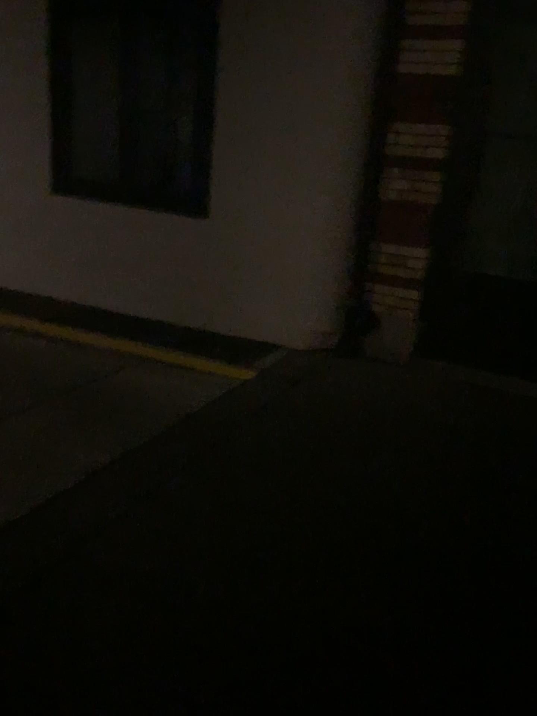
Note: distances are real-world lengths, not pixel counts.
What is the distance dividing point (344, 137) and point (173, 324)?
76.3 inches

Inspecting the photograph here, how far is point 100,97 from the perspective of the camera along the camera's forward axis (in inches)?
182

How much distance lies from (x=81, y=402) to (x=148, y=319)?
1.69m

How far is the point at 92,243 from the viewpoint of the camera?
4.93 m

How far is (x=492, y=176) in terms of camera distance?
3.94m

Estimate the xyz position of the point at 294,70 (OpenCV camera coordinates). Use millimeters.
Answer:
(171, -1829, 3910)

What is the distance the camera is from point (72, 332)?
4461mm

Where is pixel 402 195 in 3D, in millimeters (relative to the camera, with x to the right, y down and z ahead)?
(897, -1023, 3971)

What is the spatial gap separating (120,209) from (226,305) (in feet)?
3.83

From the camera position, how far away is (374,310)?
4.24m

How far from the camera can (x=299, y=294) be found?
4309 mm

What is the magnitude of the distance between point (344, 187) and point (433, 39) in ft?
3.32

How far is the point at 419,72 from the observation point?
3725 mm

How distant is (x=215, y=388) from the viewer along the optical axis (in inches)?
141

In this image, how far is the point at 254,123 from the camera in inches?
163

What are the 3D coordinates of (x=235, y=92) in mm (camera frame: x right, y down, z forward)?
(-224, -1781, 4137)
